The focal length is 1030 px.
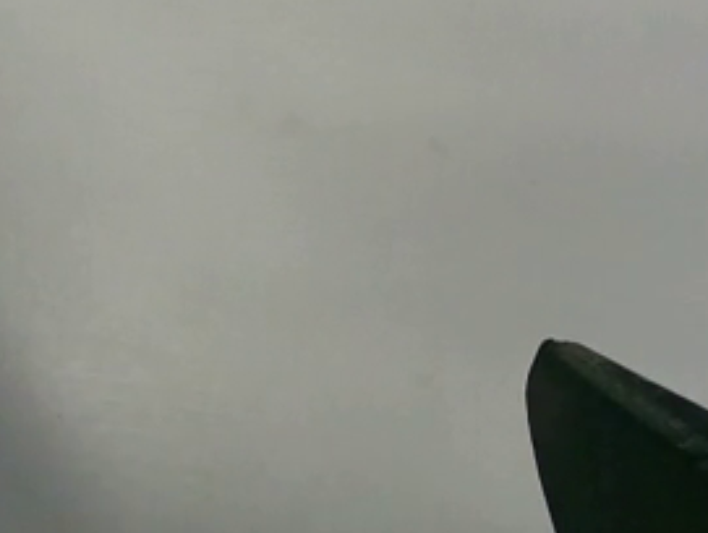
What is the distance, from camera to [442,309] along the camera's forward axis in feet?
1.482

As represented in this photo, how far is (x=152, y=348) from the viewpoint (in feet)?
1.432

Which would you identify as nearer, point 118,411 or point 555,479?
point 555,479

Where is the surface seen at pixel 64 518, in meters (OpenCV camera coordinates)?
(-0.120, 0.104, 0.419)

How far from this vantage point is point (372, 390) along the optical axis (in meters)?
0.442

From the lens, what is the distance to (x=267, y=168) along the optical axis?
45.7 cm

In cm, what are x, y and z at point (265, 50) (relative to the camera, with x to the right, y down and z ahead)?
(-4.1, -9.9, 46.8)

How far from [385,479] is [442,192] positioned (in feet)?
0.415

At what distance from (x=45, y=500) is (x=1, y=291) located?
9.1 cm

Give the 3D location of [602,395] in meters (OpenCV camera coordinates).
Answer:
(0.029, 0.015, 0.126)

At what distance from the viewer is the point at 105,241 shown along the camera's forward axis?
1.455ft

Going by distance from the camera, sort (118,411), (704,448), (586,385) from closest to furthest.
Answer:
1. (704,448)
2. (586,385)
3. (118,411)

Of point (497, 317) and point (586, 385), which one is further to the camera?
point (497, 317)

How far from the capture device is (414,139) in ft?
1.528

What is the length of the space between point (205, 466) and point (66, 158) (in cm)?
14.9

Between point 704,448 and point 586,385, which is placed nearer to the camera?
point 704,448

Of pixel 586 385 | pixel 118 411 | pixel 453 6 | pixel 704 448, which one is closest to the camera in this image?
pixel 704 448

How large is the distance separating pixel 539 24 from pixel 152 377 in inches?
9.36

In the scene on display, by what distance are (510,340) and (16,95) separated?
0.245 meters

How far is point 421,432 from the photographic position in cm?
44.0

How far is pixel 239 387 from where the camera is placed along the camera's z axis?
437 mm

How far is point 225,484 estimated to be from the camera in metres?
0.428

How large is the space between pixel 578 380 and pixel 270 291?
0.319 meters
